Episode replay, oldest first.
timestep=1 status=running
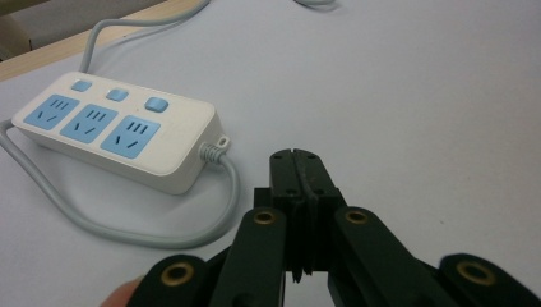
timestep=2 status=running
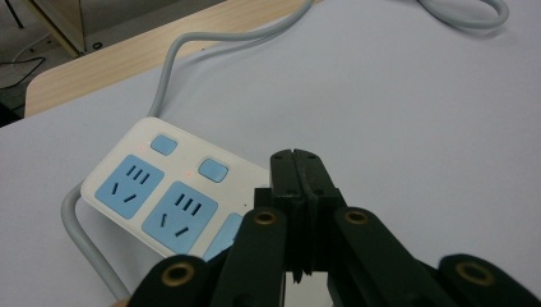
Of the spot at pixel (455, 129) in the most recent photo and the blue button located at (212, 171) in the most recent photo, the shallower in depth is the blue button located at (212, 171) in the most recent photo.
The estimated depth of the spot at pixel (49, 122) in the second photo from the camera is 9.7 in.
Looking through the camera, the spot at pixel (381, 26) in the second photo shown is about 10.3 in away.
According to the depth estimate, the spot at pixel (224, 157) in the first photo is 7.9 in from the camera.
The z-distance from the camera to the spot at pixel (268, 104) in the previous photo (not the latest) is 10.0 in.
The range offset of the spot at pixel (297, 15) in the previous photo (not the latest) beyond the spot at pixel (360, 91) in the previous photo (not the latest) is 3.2 in.
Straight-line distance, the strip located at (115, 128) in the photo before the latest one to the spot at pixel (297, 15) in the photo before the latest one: 9.7 in.
